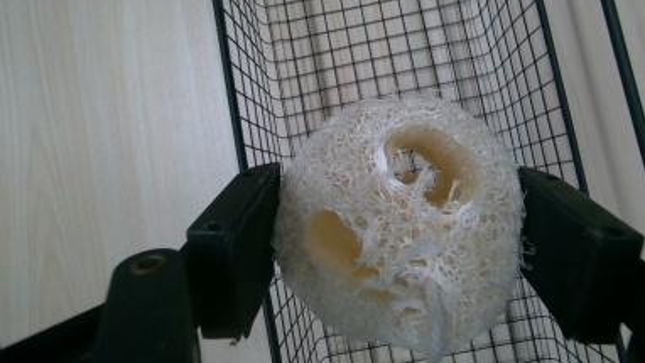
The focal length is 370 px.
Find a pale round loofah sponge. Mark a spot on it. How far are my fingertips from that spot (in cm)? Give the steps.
Where the fingertips would meet: at (386, 181), depth ≈ 11.2 cm
Pale round loofah sponge: at (395, 245), depth ≈ 7.7 cm
Forward = object depth − fingertip depth = 7.7 − 11.2 = -3.5 cm
Right of the fingertips ≈ -0.1 cm
Down from the fingertips ≈ 1.1 cm
Total distance = √(forward² + right² + down²) = √((-3.5)² + (-0.1)² + 1.1²) = 3.7 cm
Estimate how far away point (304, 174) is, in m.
0.09
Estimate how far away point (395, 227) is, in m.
0.08
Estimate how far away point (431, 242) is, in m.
0.08
